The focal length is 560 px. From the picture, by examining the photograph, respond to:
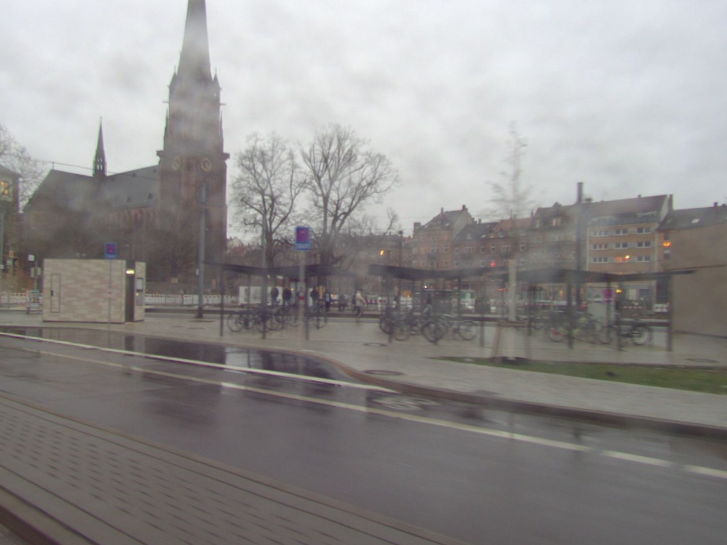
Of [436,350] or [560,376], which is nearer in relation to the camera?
[560,376]

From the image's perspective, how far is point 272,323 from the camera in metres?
20.8

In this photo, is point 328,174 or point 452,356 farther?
point 328,174

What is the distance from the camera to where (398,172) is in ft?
207

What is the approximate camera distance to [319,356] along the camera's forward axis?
1348 centimetres

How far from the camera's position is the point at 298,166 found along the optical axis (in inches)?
2673

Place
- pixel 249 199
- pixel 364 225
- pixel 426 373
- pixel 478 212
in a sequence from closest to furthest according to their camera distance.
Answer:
pixel 426 373 → pixel 478 212 → pixel 249 199 → pixel 364 225

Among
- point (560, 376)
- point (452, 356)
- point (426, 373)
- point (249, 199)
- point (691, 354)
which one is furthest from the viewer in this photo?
point (249, 199)

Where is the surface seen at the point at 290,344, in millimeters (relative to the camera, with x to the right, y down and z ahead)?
(-2288, 2182, 17370)

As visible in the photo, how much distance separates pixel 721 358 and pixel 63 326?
24294 millimetres

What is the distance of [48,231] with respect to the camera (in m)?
63.9

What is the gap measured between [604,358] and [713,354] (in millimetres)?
3785

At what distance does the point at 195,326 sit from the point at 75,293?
17.9 feet

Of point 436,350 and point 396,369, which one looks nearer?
point 396,369

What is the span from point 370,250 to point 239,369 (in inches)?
2097

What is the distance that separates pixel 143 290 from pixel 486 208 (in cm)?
1775

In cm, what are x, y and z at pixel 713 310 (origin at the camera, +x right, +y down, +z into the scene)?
(1443, 155, 2522)

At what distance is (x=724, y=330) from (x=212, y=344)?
67.7 feet

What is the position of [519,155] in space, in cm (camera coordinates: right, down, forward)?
(386, -283, 1462)

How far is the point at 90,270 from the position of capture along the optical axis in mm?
23633

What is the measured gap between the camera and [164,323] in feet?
86.2

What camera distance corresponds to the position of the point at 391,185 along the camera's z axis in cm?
6390

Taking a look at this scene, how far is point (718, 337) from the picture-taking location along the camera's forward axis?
82.2 ft
